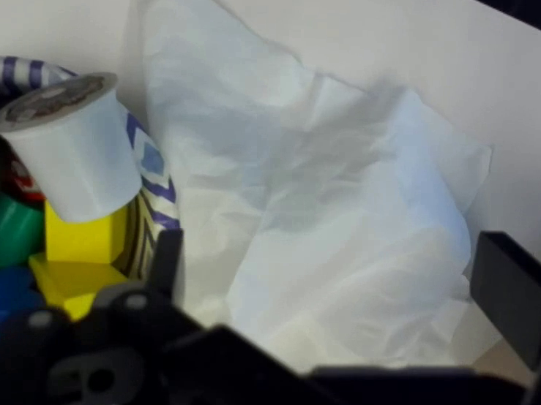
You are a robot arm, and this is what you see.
Guess how far the spot at (x=220, y=66) is from the lens. A rough figure will do.
252 mm.
Depth of the spot at (x=17, y=213) from the viewer? A rough figure will do.
230 mm.
Tell me the distance from the viewpoint to the paper towel at (x=325, y=217). A rough figure will do. Not visible? Then just say "can't see it".
229 mm.
